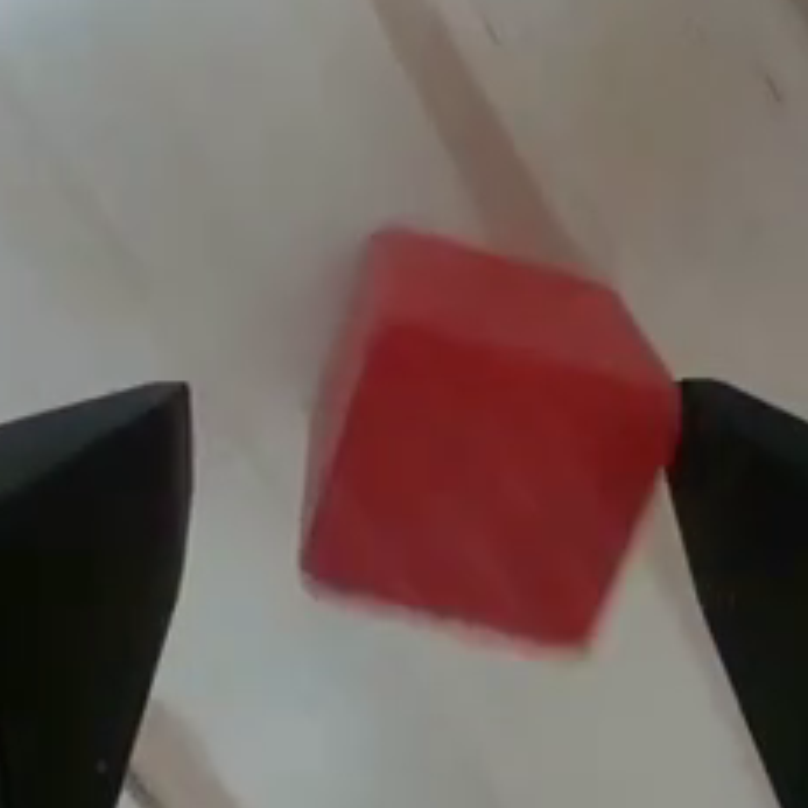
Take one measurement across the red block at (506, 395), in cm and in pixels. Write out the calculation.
Actual size ≈ 3.5 cm
Edge pixels: (446, 620), (541, 265)
Apparent size = √((541 - 446)² + (620 - 265)²) = 367 px
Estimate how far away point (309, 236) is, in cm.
11.7
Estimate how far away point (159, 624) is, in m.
0.09
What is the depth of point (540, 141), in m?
0.11
